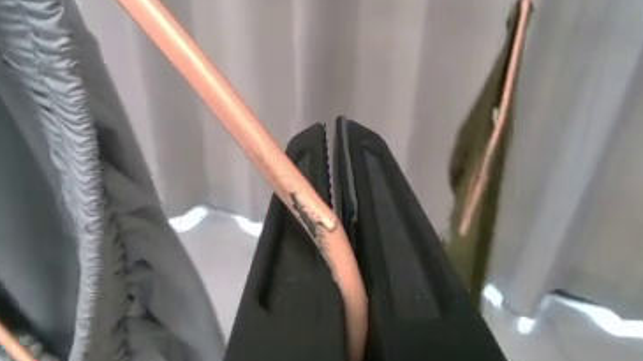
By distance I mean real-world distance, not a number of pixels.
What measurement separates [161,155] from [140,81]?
0.225 metres

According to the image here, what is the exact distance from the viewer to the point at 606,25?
3.385ft

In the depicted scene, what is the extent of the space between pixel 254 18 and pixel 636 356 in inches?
47.90

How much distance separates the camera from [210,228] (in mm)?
1708

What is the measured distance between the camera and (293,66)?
130.9 centimetres

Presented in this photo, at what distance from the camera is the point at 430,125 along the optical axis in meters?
1.299

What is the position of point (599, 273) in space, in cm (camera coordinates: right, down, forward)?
(67.5, 22.6, 144.5)

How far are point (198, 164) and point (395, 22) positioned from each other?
0.742 meters

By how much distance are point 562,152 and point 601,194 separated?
0.149m

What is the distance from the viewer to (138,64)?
1383 millimetres

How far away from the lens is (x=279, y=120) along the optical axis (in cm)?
141.3

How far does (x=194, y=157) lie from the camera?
1610 mm

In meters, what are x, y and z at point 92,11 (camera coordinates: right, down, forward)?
(-0.554, -0.408, 1.323)

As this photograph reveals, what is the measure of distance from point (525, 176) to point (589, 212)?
15.6 cm

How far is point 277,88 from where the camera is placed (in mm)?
1365

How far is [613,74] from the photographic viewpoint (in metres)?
1.075

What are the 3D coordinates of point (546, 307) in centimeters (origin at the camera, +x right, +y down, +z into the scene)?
(57.5, 32.4, 151.9)

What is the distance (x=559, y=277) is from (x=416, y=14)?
752 millimetres
